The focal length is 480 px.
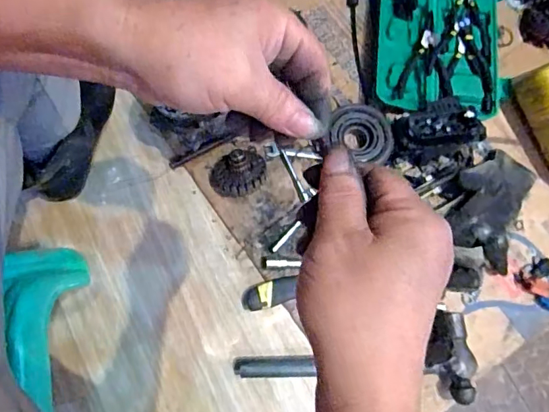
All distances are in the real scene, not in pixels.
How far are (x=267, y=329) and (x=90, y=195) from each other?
1.146 ft

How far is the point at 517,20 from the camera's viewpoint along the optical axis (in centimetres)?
85.5

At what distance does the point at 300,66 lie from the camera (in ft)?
0.858

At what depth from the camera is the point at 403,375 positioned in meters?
0.209

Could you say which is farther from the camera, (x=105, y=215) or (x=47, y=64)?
(x=105, y=215)

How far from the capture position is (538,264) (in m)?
0.774

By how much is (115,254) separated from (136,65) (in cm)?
56.1

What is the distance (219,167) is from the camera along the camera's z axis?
73.8 centimetres

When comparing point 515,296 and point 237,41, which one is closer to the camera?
point 237,41

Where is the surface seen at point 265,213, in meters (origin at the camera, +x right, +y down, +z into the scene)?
(-0.017, 0.012, 0.761)

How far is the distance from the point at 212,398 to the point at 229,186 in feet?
1.024

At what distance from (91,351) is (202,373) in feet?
0.554

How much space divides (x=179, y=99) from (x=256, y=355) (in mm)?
560

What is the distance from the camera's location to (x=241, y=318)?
2.414 ft

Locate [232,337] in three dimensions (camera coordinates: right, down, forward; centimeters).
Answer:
(-6.5, 19.6, 73.1)

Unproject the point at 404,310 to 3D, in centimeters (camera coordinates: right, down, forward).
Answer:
(5.5, 4.4, 21.1)

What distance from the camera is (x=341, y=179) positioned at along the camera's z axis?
0.809ft

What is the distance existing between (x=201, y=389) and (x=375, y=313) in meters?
0.572

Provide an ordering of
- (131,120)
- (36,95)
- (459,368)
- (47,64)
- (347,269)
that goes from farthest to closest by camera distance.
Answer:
(131,120) → (459,368) → (36,95) → (47,64) → (347,269)

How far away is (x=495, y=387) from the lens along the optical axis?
0.758 meters

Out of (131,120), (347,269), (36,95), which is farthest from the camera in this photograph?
(131,120)

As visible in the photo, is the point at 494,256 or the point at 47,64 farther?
the point at 494,256

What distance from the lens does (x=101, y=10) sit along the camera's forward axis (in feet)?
0.734
